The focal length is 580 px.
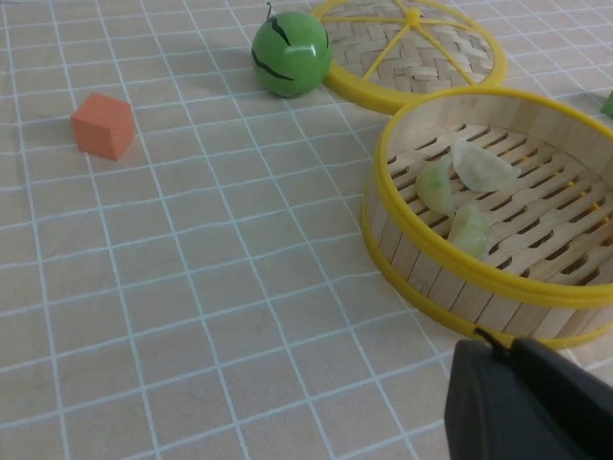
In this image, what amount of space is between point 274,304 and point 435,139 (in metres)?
0.228

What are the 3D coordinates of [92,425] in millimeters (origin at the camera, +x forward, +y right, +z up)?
(333, -126, -115)

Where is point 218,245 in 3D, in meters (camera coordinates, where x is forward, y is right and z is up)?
(0.441, -0.068, -0.012)

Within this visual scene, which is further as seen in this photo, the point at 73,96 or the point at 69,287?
the point at 73,96

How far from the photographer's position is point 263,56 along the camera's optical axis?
1.775 ft

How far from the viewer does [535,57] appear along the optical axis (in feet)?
2.369

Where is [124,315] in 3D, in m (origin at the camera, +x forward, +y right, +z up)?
(0.386, -0.123, -0.058)

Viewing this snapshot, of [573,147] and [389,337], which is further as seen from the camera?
[573,147]

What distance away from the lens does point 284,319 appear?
40.5 centimetres

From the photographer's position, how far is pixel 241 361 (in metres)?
0.377

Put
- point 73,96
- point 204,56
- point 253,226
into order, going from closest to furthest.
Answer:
point 253,226
point 73,96
point 204,56

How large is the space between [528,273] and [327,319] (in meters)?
0.151

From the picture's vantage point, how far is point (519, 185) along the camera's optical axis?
498 mm

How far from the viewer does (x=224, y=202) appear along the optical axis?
0.473 m

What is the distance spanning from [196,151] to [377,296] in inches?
8.16

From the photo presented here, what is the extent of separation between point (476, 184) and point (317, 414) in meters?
0.243

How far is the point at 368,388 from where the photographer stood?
1.248ft

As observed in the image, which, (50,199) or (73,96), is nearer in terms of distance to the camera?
(50,199)

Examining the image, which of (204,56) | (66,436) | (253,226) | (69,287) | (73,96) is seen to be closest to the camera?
(66,436)

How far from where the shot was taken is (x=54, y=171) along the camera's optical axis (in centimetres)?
46.6

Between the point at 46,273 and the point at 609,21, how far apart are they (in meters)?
0.795

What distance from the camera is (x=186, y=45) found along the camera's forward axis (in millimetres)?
623

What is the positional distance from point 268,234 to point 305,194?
58mm
